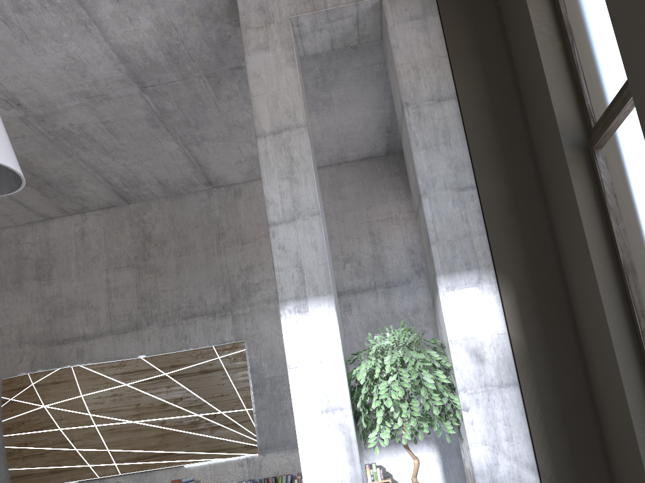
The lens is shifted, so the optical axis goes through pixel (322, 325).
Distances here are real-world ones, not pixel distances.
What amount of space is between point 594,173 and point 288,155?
2125mm

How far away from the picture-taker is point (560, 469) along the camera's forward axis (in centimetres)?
360

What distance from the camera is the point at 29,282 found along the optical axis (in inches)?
316

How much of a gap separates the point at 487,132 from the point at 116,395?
572 cm

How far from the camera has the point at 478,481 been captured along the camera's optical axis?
12.0 feet

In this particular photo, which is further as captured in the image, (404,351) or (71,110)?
(71,110)

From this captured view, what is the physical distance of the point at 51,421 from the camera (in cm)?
729

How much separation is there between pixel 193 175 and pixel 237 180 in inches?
25.2

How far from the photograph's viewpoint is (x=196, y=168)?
731 cm

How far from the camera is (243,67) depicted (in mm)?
5491

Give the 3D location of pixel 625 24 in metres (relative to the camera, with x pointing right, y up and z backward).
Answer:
(1.38, 1.37, -2.52)

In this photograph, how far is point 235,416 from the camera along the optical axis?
7.32 m

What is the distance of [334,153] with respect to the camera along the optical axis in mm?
7487

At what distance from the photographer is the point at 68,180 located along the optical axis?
281 inches

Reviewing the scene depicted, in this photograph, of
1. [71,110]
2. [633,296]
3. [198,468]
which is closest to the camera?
[633,296]

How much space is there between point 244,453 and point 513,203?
4.79 m

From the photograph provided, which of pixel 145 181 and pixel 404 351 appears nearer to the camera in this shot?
pixel 404 351

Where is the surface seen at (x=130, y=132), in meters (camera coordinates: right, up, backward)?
(-2.19, 2.19, -6.29)

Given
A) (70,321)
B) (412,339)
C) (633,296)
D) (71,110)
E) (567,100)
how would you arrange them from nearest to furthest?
(633,296)
(567,100)
(412,339)
(71,110)
(70,321)

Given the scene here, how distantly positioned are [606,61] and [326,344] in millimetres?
2415

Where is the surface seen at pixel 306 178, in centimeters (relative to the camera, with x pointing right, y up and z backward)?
(-12, 110, -416)

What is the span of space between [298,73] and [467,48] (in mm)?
1300
